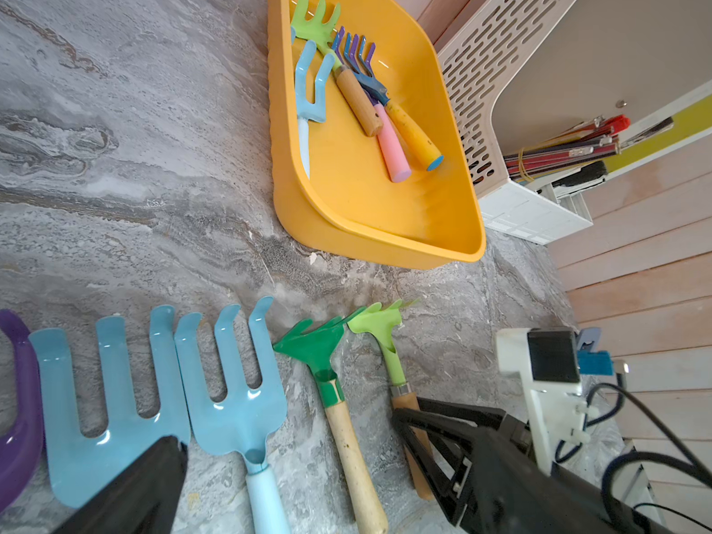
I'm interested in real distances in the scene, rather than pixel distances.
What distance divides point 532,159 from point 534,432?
305 millimetres

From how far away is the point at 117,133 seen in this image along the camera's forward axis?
20.5 cm

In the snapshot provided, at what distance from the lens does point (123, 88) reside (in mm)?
218

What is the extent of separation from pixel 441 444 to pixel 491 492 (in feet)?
0.56

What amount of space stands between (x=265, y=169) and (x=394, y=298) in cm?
17.9

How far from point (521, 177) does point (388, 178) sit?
17.0 centimetres

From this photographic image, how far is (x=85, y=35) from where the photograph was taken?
0.21m

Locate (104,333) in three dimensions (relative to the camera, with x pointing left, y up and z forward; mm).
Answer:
(140, -34, 154)

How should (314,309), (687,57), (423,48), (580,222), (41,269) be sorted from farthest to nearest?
(580,222) > (423,48) > (687,57) > (314,309) > (41,269)

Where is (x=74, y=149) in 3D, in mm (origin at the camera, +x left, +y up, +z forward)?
(188, 73, 185)

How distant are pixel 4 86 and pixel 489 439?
0.31 meters

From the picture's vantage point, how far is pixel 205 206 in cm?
22.9

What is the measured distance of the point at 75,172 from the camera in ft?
0.59

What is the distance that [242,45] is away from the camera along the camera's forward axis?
0.31 metres

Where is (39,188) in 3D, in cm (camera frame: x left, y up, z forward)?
(19.3, 4.5, 16.6)

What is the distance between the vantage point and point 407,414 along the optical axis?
10.31 inches

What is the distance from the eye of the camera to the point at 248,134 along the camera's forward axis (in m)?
0.28

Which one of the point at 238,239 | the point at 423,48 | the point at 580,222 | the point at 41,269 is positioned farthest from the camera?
the point at 580,222

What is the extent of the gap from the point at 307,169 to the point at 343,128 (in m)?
0.10

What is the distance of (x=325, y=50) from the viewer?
37.7cm

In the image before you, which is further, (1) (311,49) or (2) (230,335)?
(1) (311,49)

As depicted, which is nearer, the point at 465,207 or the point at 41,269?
the point at 41,269

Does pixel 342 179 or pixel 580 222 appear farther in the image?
pixel 580 222
